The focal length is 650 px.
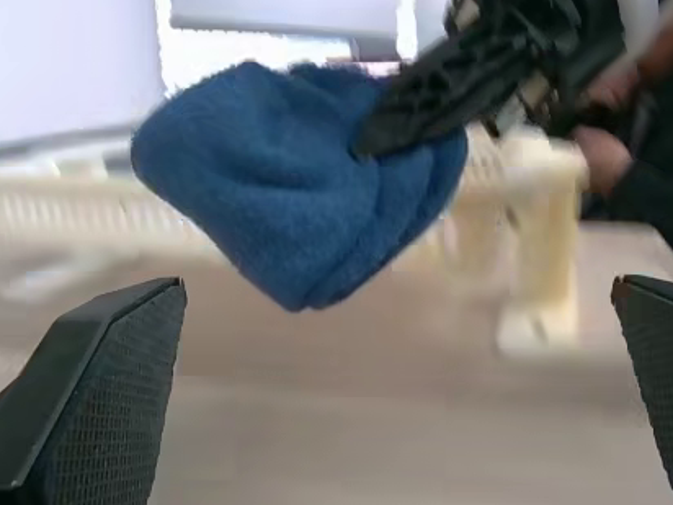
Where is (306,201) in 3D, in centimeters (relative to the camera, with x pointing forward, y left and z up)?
(20.2, 0.9, 1.6)

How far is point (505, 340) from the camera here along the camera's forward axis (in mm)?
383

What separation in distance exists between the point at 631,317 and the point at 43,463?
0.084m

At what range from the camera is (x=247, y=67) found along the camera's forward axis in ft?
0.712

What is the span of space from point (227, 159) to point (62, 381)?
137mm

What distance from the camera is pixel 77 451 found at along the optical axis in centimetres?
6.5

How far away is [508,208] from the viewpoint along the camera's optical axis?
364mm

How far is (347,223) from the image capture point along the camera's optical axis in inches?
8.09

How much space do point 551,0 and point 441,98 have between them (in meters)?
0.059

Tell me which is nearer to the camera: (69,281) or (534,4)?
(534,4)

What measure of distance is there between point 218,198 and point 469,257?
17.4 cm

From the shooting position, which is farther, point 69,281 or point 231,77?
point 69,281

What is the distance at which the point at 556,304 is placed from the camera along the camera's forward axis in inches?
15.74

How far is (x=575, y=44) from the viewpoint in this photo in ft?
0.782

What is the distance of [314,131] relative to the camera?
21.7 cm

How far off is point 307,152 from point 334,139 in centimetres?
1.2

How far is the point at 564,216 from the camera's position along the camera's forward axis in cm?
36.5

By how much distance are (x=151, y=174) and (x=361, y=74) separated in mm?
83

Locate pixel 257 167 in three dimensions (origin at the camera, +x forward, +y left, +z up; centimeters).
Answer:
(19.8, 2.4, 2.6)

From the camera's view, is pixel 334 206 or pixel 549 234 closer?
pixel 334 206

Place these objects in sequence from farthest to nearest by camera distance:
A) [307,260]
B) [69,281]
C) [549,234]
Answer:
[69,281] > [549,234] > [307,260]

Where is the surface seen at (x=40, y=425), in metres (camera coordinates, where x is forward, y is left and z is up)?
(0.062, 0.029, -0.017)

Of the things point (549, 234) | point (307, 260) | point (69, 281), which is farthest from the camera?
point (69, 281)
